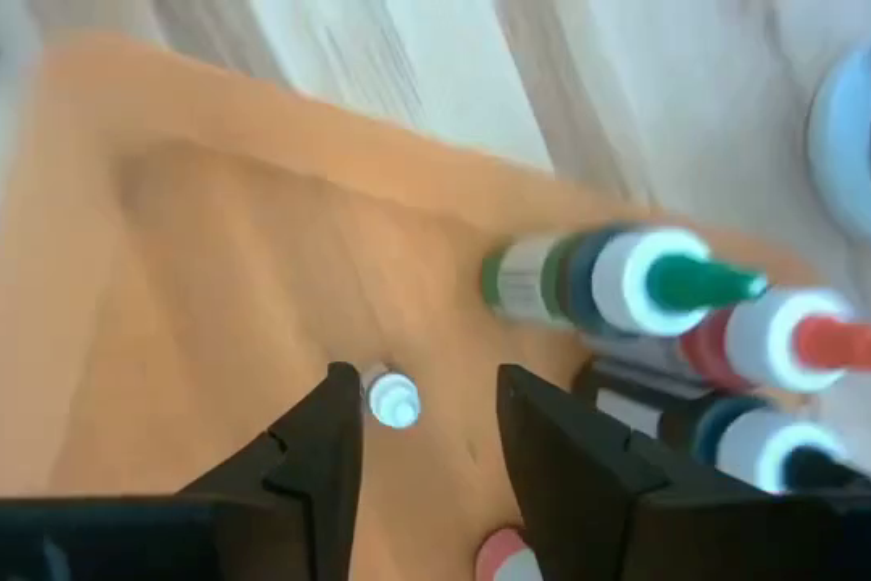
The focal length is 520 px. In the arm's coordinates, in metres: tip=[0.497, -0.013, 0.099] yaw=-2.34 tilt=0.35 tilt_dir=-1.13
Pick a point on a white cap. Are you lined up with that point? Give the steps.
White cap: at (392, 401)
Where the gripper would land: (372, 330)
Offset right in the image ≈ 0.003 m
Offset up in the image ≈ -0.020 m
Image right, in the arm's axes = (cos(yaw), sin(yaw)) = (cos(-2.34), sin(-2.34)) = (-0.696, -0.718)
Image up, in the arm's axes = (-sin(yaw), cos(yaw)) = (0.718, -0.696)
Move = offset right * image right + offset up * image up = 0.003 * (-0.696, -0.718) + (-0.020) * (0.718, -0.696) = (-0.016, 0.012) m
Target = tip + move = (0.497, -0.013) + (-0.016, 0.012) = (0.481, -0.001) m
Length of the move = sqrt((-0.016)^2 + 0.012^2) = 0.02000 m
Lined up (within 0.02 m)? 0.02000 >= 0.02, so no
